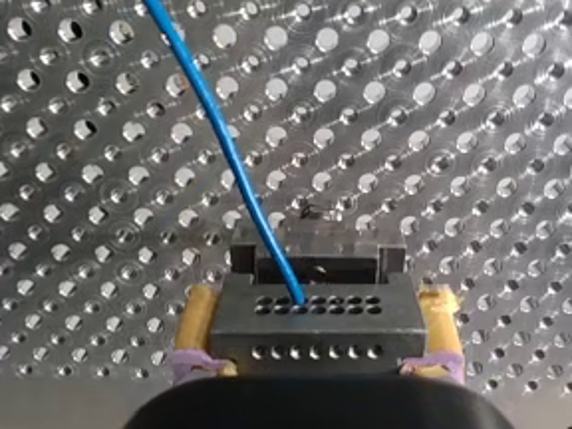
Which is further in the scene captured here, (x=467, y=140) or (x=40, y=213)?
(x=40, y=213)

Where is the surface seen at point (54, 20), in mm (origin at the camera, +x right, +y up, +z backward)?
(-89, 75, -238)

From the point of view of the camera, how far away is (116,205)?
27.2 cm

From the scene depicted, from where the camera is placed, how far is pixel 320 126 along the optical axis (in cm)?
25.0

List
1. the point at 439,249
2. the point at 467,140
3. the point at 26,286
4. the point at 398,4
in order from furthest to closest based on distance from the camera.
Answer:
the point at 26,286, the point at 439,249, the point at 467,140, the point at 398,4

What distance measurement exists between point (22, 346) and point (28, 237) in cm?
6.5

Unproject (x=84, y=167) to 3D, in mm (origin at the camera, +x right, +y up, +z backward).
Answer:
(-87, 20, -265)

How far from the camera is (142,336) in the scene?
0.302m

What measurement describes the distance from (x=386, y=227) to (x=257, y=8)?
0.356 feet

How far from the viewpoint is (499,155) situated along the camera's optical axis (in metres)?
0.251

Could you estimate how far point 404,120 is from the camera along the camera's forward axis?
0.813 ft

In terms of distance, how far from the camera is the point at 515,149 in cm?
25.0

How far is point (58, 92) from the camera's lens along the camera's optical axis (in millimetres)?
250

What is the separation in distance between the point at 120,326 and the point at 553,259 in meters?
0.211

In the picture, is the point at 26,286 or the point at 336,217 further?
the point at 26,286

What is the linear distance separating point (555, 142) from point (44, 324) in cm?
25.3

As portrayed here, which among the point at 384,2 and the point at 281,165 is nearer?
the point at 384,2

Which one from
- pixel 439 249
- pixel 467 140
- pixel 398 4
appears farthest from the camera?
pixel 439 249

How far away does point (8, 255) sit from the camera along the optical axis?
28.6 cm

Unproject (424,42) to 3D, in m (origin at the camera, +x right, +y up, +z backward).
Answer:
(0.054, 0.067, -0.233)

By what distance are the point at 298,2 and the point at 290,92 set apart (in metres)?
0.034

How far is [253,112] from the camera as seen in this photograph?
0.252m

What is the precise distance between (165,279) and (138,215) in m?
0.034
